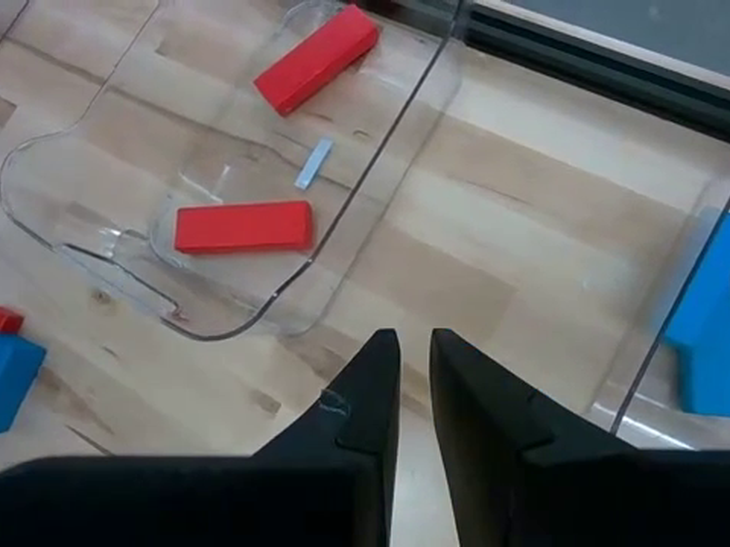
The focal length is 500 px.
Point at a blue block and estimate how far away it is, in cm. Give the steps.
Position in the image: (701, 316)
Edges: (699, 413), (714, 236)
Span in pixels = sqrt((714 - 699)^2 + (413 - 236)^2) = 178 px
Physical span: about 9.3 cm
Distance = focal length * physical span / span in pixels = 500 * 9.3 / 178 = 26.1 cm
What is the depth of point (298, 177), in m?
0.338
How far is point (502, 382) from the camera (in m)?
0.079
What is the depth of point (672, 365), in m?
0.274
